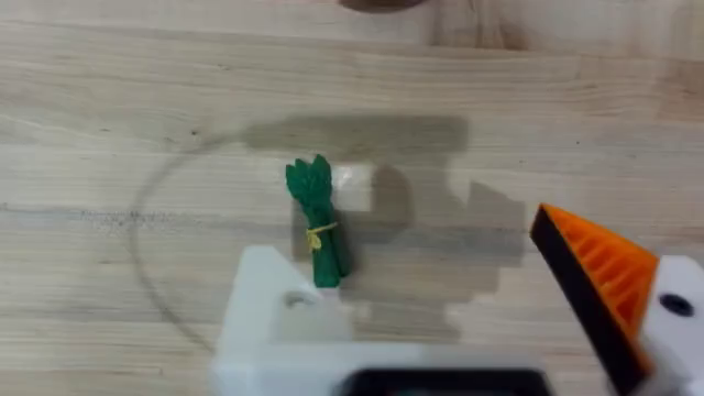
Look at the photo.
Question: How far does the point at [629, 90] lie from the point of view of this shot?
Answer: 12.2 in

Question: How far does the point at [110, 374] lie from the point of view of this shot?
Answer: 13.0 in

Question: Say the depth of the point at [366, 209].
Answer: 12.5 in

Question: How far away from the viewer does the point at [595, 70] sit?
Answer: 12.1 in

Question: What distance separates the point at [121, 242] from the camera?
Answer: 12.5 in

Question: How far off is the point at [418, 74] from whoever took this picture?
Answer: 12.1 in

